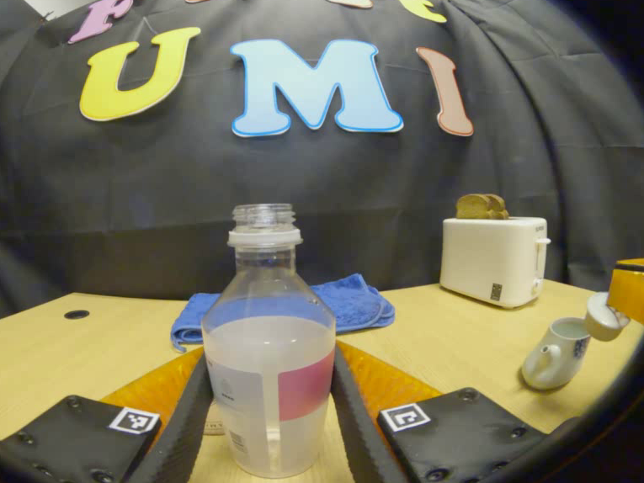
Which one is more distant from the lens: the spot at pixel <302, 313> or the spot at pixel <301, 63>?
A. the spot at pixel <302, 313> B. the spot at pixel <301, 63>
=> B.
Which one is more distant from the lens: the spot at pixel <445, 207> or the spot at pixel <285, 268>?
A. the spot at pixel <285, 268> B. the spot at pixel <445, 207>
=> B.
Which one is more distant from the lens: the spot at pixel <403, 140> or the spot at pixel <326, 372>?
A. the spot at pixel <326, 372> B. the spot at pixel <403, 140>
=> B.
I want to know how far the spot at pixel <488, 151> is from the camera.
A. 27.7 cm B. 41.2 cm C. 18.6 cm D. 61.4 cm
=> D.
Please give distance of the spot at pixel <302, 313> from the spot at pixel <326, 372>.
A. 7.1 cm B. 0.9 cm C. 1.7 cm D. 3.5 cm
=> D.
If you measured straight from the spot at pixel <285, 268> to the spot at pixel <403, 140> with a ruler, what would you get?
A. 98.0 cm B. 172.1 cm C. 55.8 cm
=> C.
